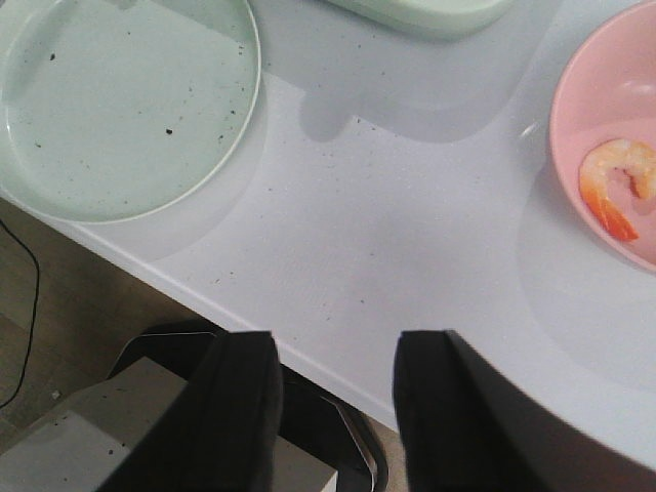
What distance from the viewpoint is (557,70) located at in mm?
294

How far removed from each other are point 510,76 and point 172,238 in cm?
22.1

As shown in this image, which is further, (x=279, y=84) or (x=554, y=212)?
(x=279, y=84)

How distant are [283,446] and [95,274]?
23.46 inches

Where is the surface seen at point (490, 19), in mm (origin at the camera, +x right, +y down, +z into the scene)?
(84, -108, 257)

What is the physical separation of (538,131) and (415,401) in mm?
242

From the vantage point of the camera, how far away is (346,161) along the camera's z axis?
0.299m

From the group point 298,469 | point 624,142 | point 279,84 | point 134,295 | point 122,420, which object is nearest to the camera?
point 624,142

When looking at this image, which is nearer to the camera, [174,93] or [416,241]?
[416,241]

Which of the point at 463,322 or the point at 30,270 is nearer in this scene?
the point at 463,322

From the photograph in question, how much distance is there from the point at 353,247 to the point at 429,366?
0.191 m

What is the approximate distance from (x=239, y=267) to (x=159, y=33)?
160 mm

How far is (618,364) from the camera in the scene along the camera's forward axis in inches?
10.29

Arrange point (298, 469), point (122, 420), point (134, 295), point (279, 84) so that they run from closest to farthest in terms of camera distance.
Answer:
point (279, 84), point (122, 420), point (298, 469), point (134, 295)

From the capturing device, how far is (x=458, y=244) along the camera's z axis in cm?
28.2

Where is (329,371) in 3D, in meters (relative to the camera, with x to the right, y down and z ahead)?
(0.003, 0.076, 0.278)

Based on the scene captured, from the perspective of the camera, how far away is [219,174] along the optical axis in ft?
1.002

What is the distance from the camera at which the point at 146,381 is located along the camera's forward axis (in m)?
0.838

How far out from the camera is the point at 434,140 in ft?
0.969

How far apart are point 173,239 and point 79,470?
0.468 m

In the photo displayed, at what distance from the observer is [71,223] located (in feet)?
1.011

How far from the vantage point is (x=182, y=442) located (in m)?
0.077

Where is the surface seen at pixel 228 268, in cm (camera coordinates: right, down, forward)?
(-5.7, 2.0, 29.5)
